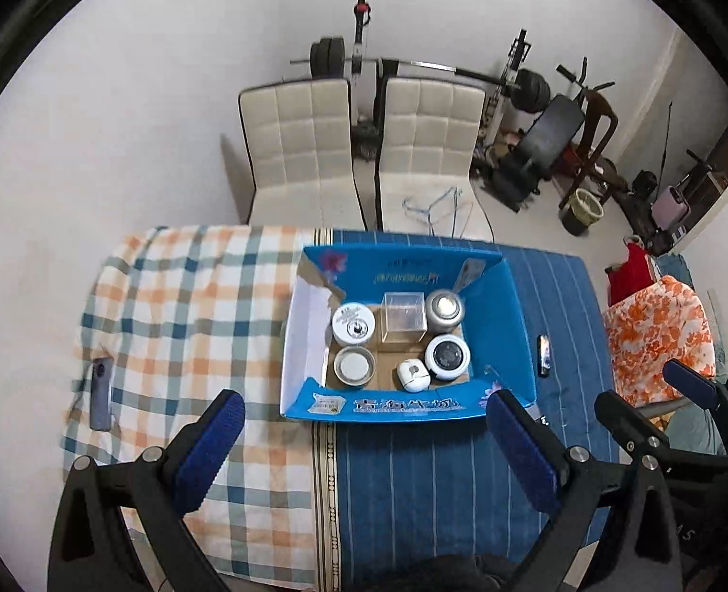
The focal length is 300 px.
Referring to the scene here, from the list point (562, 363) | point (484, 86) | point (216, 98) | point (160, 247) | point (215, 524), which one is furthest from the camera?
point (484, 86)

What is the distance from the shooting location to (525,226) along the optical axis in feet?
5.361

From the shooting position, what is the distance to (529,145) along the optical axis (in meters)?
1.459

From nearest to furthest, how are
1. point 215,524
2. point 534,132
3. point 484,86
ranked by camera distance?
point 215,524 < point 534,132 < point 484,86

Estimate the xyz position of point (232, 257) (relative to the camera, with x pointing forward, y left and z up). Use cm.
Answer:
(55.3, 26.9, 7.9)

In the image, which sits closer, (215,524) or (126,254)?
(215,524)

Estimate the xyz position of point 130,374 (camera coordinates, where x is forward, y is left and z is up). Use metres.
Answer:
(0.420, 0.456, -0.149)

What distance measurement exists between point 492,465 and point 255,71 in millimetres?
1753

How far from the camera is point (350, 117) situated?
0.925 metres

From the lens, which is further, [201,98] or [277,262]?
[201,98]

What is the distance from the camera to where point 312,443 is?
405mm

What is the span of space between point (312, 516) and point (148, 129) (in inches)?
37.39

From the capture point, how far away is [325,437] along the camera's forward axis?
41.1 centimetres

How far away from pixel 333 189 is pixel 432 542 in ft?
3.694

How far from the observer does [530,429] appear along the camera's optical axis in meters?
0.077

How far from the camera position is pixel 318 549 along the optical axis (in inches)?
12.65

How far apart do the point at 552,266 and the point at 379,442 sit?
0.540 m

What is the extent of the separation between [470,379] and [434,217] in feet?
2.361

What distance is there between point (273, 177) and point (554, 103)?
1821 millimetres

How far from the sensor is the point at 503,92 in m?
1.435

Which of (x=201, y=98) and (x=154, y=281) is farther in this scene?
(x=201, y=98)

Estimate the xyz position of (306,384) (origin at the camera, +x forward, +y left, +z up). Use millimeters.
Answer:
(420, 86, -132)

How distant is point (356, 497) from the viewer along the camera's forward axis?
368 mm
